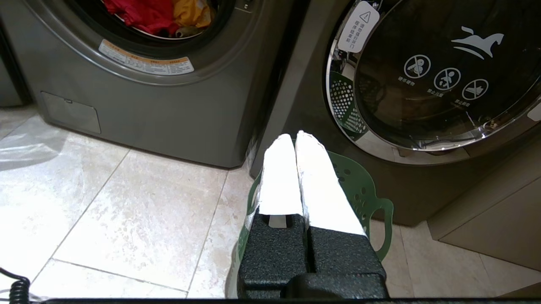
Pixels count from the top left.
The basket at (367, 189) is at a depth of 68.4 centimetres.
The range from the camera to the spot at (231, 247) is 78.9 centimetres.
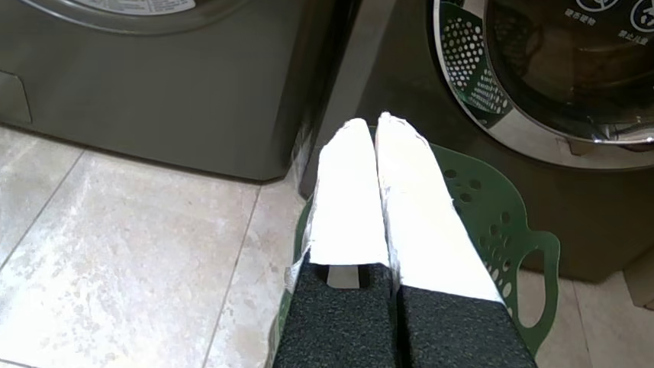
The spot at (101, 149) is at a depth of 93.6 centimetres.
The range from the camera to the spot at (554, 218) is 86.3 centimetres.
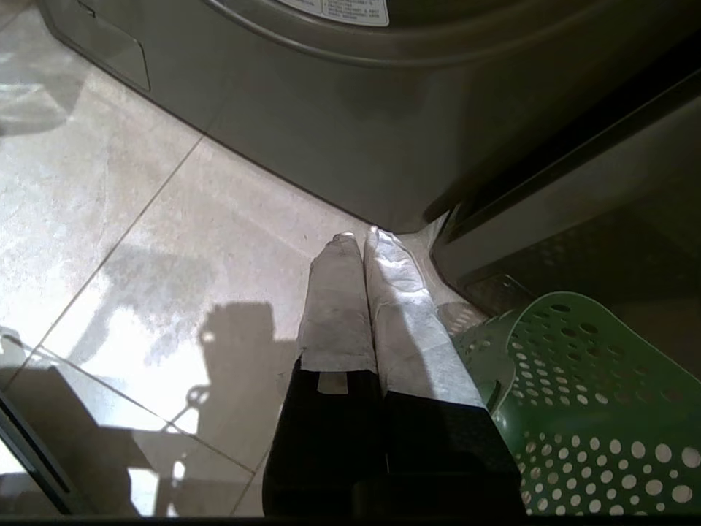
The spot at (450, 172) is at a depth of 55.9 centimetres.
The range from the camera to the spot at (165, 257) is 67.1 centimetres.
